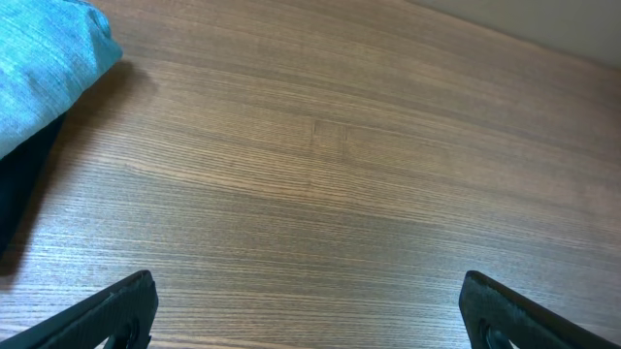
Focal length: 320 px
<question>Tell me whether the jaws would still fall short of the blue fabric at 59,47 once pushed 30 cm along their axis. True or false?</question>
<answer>False.</answer>
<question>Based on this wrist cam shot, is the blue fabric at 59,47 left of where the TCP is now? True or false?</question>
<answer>True.</answer>
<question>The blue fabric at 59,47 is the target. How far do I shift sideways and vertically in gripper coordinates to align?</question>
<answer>18.7 cm left, 5.5 cm up.</answer>
